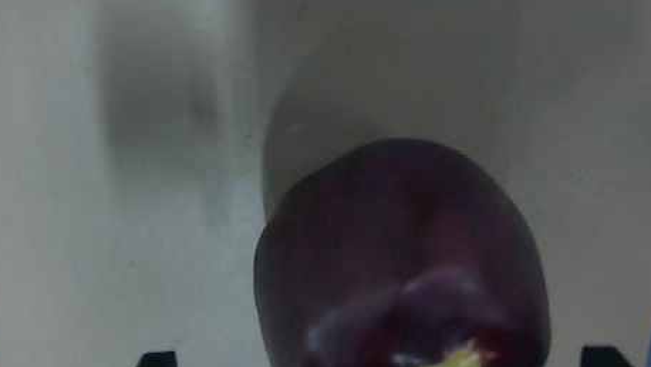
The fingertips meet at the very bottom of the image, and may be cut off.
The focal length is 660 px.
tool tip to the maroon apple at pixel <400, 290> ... 3 cm
